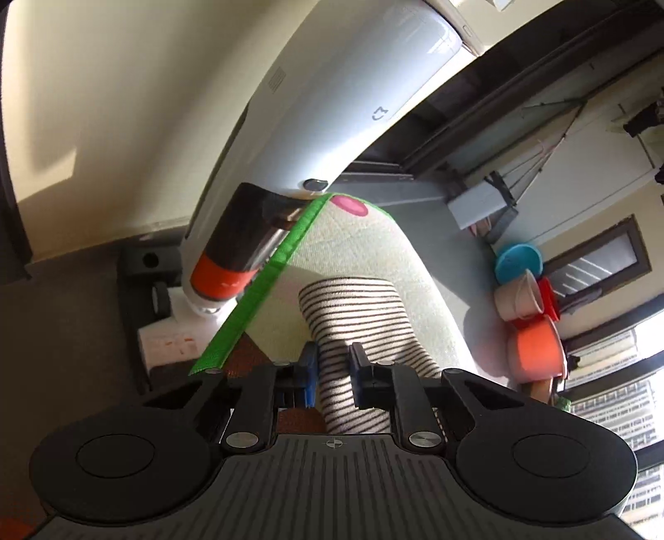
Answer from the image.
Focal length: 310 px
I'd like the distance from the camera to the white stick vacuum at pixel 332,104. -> 23 cm
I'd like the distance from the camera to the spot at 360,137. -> 26 cm
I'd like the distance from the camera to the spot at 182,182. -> 47 cm
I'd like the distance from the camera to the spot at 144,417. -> 6 cm
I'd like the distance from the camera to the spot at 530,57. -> 90 cm
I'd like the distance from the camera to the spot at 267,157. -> 28 cm
